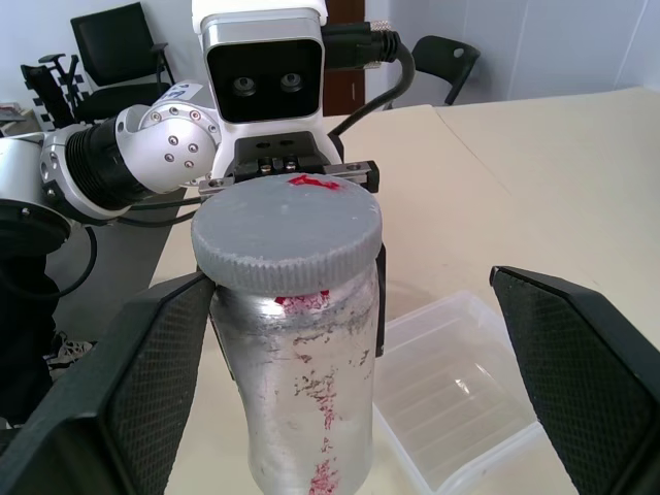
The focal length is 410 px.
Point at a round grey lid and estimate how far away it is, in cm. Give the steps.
Pixel: (296, 234)
Edge pixels: (192, 235), (381, 235)
Size in pixels = 381 - 192 = 189 px
Real size ≈ 4.4 cm
Distance = focal length · real size / size in pixels = 410 · 4.4 / 189 = 9.5 cm
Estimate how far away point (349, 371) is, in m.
0.10
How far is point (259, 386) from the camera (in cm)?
10.4
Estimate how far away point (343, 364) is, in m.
0.10
